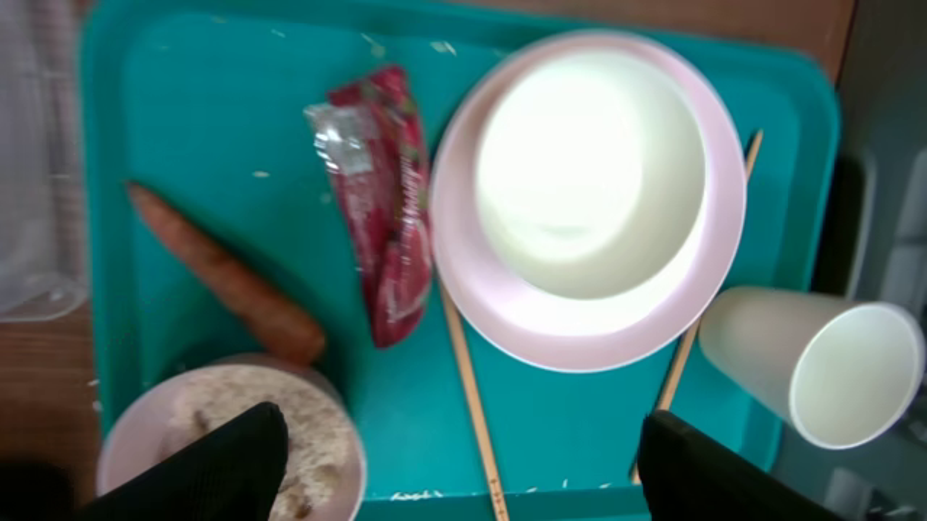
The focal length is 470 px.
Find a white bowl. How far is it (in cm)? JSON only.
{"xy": [590, 152], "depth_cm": 26.3}
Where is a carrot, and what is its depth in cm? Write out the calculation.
Location: (287, 332)
Edge pixels: (130, 197), (316, 356)
Apparent size = √((316 - 130)² + (356 - 197)²) = 245 px
Real size ≈ 12.0 cm
Distance = focal length · real size / apparent size = 470 · 12.0 / 245 = 23.0 cm
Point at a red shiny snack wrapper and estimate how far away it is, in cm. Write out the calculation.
Location: (371, 149)
Edge pixels: (353, 82), (422, 315)
Apparent size = √((422 - 353)² + (315 - 82)²) = 243 px
Real size ≈ 12.4 cm
Distance = focal length · real size / apparent size = 470 · 12.4 / 243 = 24.0 cm
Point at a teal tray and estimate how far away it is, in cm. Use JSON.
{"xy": [207, 70], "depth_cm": 23.2}
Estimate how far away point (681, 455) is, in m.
0.078
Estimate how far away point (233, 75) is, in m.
0.235
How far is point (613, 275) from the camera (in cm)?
25.2
